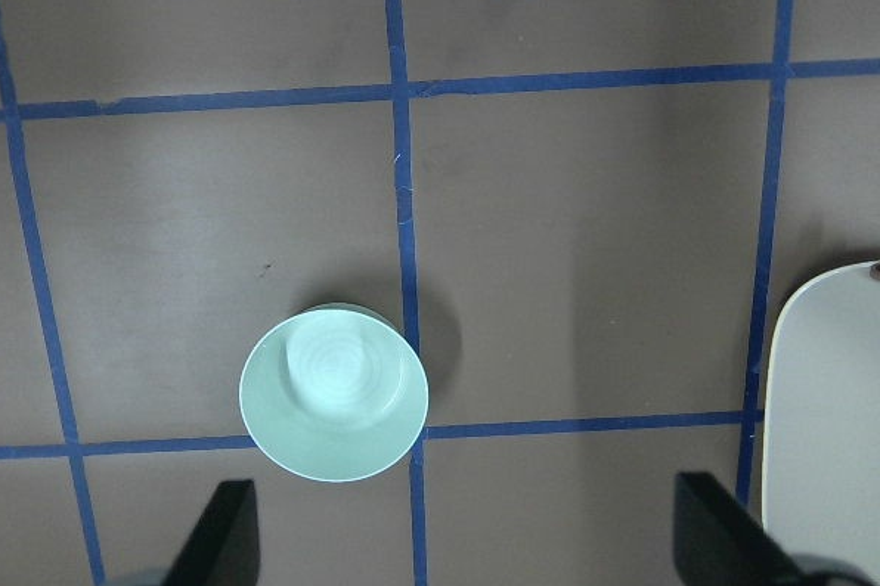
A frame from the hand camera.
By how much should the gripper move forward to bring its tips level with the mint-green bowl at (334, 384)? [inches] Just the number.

12.1

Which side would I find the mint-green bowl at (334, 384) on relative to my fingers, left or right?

left

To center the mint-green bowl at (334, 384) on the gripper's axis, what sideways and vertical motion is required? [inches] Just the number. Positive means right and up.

(-2.6, -2.9)

